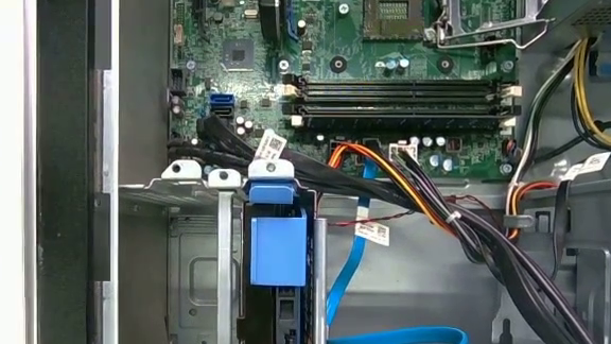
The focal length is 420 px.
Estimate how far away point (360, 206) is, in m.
0.258
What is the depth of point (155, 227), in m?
0.281
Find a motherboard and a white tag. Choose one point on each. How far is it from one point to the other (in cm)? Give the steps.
Motherboard: pixel (329, 59), depth ≈ 29.9 cm
White tag: pixel (373, 231), depth ≈ 25.7 cm
Gap in the image plane ≈ 12.5 cm
Depth gap = 29.9 - 25.7 = 4.2 cm
Straight-line distance = √(gap in the image plane² + depth gap²) = √(12.5² + 4.2²) = 13.2 cm
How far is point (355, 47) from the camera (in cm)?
29.8
